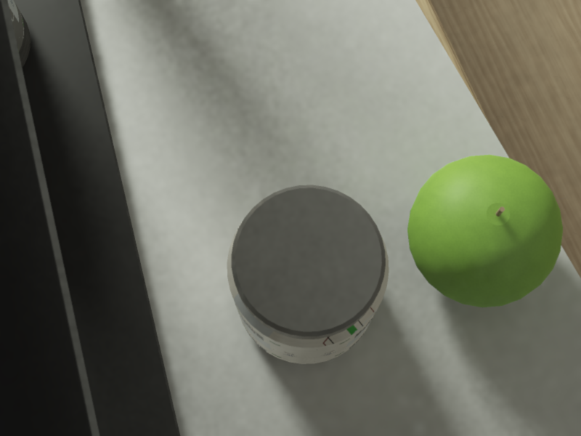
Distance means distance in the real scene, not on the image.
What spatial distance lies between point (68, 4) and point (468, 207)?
0.271 m

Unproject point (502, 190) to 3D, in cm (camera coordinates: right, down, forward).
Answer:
(10.8, -1.4, 51.1)

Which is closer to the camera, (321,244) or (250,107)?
(321,244)

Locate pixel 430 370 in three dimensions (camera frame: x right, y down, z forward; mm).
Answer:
(78, 85, 563)

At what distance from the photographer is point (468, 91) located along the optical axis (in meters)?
0.602

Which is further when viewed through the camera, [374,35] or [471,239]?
[374,35]

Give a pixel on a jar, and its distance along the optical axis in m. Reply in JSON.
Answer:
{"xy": [307, 273], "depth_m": 0.468}

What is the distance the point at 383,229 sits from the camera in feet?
1.911

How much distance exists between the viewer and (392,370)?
0.563m

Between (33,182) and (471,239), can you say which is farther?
(471,239)

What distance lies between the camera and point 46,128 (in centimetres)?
58.5

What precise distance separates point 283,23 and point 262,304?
0.217 meters

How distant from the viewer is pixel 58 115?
587 mm

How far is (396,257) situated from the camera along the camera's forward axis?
1.898ft

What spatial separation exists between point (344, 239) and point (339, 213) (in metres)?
0.013

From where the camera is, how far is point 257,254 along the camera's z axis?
47.0 cm

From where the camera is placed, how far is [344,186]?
0.589 metres

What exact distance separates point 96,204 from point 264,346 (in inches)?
5.09
